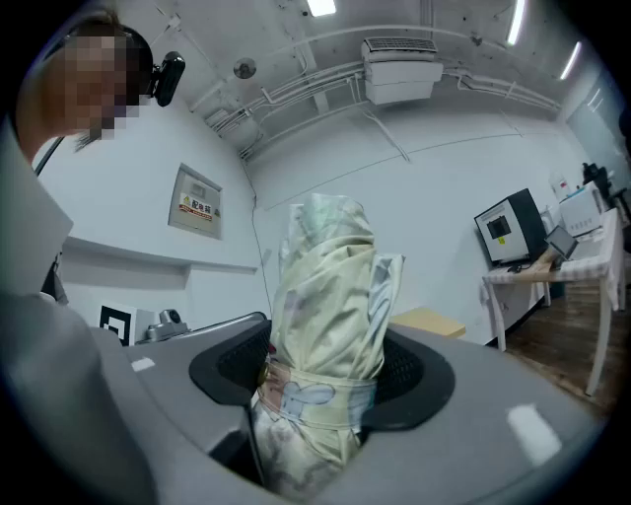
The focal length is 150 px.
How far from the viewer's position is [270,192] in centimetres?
165.2

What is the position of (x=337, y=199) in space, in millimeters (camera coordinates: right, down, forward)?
(13, -31, 89)

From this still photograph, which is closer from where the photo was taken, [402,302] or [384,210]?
[402,302]

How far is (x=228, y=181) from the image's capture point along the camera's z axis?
1.336 metres

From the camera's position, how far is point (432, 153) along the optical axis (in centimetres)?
120.1

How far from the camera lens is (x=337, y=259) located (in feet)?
0.237

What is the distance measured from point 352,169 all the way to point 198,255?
1570 millimetres

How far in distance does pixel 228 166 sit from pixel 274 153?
0.650m

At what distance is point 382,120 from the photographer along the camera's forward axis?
1.432 m

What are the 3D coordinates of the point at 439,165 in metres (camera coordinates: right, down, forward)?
(1.268, -0.883, 1.163)

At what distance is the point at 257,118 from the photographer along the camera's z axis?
4.419 feet

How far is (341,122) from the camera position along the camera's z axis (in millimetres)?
1568

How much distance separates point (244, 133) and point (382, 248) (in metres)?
2.040

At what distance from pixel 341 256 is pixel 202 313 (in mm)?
1080

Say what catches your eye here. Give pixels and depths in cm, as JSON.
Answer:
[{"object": "umbrella", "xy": [325, 296], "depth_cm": 6.7}]

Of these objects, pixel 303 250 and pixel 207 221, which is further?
pixel 207 221

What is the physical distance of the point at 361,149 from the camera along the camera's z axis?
4.699 feet

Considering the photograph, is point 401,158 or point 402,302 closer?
point 402,302
